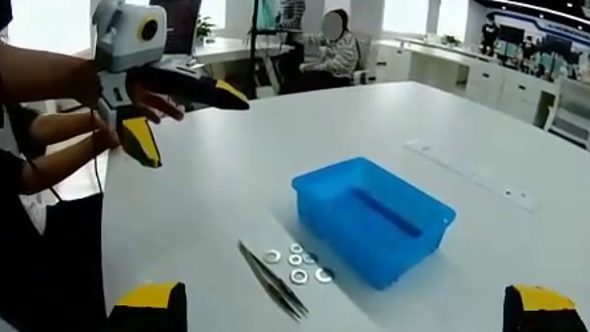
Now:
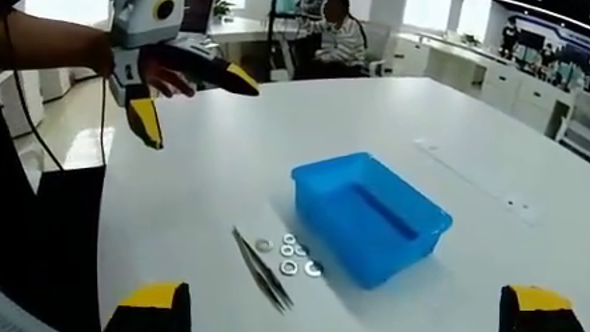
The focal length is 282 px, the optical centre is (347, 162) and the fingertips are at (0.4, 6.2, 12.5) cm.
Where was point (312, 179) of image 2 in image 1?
[313, 187]
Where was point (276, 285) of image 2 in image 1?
[289, 295]
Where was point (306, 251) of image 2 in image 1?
[315, 258]
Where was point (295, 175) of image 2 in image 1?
[295, 185]
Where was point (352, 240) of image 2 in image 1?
[360, 242]
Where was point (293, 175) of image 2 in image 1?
[294, 185]
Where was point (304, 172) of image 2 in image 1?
[304, 181]
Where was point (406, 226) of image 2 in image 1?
[410, 224]
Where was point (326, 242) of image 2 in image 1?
[333, 247]
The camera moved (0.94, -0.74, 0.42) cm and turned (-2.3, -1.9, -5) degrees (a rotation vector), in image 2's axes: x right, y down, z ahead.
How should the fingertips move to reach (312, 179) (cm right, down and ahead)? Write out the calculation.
Same point in image 1: (313, 187)
Lens distortion: small
With the camera's turn undone = (313, 187) rotated by (2.3, 1.9, 5) degrees = (321, 173)
Disparity in x = 321 - 312 = 9 px, too small to triangulate
Depth ≈ 36.2 cm
Right of the camera = (x - centre x) × depth / focal length = (312 - 347) × 36.2 / 282 = -4.5 cm
Down from the camera = (y - centre y) × depth / focal length = (179 - 162) × 36.2 / 282 = 2.2 cm
From the fingertips = (right, down, depth) - fingertips = (-4.5, 2.2, 36.2) - (0.4, 6.2, 12.5) = (-4.9, -4.0, 23.7) cm
Is that point where the fingertips would close? no
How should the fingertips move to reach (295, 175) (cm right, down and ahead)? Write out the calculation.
Same point in image 1: (295, 185)
Lens distortion: small
With the camera's turn undone = (295, 185) rotated by (2.3, 1.9, 5) degrees = (303, 169)
Disparity in x = 303 - 295 = 8 px, too small to triangulate
Depth ≈ 32.9 cm
Right of the camera = (x - centre x) × depth / focal length = (295 - 347) × 32.9 / 282 = -6.1 cm
Down from the camera = (y - centre y) × depth / focal length = (175 - 162) × 32.9 / 282 = 1.5 cm
From the fingertips = (right, down, depth) - fingertips = (-6.1, 1.5, 32.9) - (0.4, 6.2, 12.5) = (-6.5, -4.7, 20.4) cm
Is that point where the fingertips would close? no
